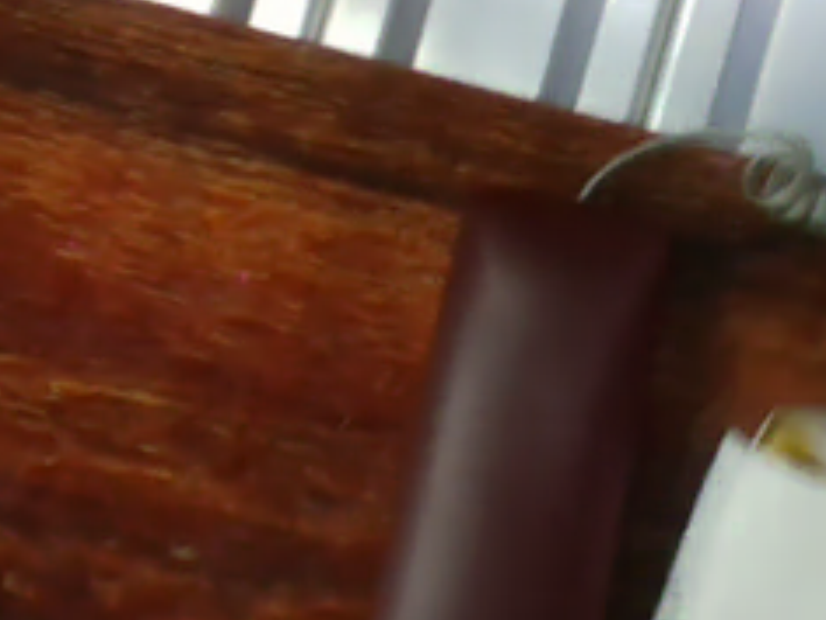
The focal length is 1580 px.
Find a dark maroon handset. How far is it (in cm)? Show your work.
Position in the image: (526, 439)
Endpoints: (413, 445), (625, 489)
Size in pixels = √((625 - 413)² + (489 - 445)²) = 217 px
Real size ≈ 4.6 cm
Depth = focal length × real size / size in pixels = 1580 × 4.6 / 217 = 33.5 cm
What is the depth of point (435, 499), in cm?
33.3
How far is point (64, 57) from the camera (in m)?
0.366
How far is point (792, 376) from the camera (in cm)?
36.0
